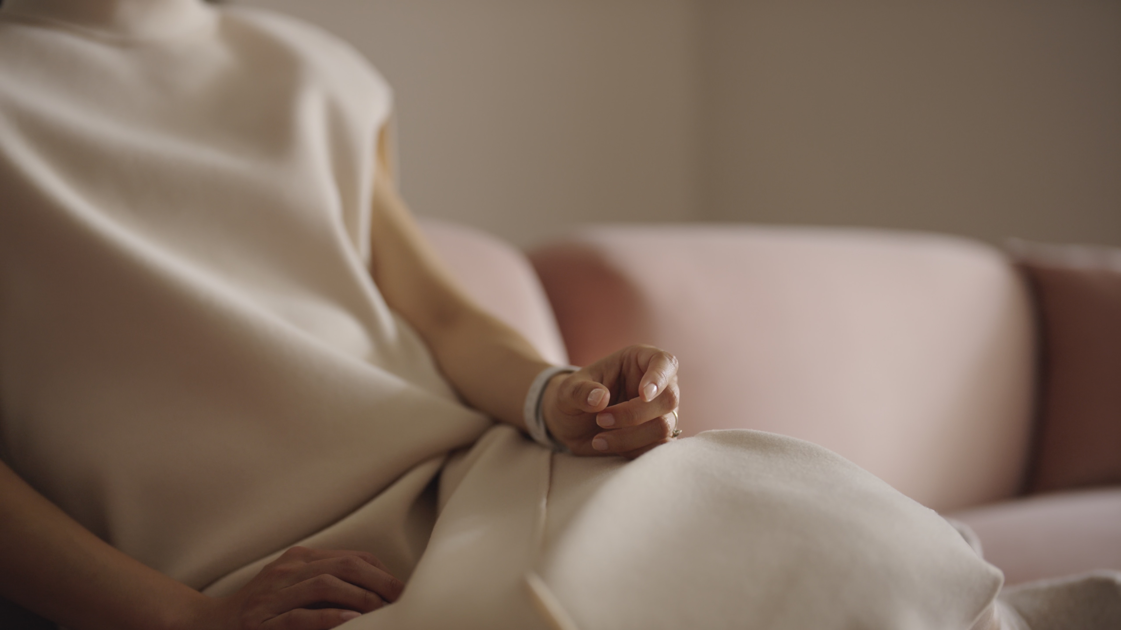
- Please identify which of the white bracelet and the sofa cushion at (823, 340) is nearest the camera. Reply in plain English.
- The white bracelet and the sofa cushion at (823, 340) differ in depth, and the closer of them is the white bracelet.
- What's the overall length of the white bracelet? Reply in plain English.
- Lengthwise, the white bracelet comes in at around 2.3 inches.
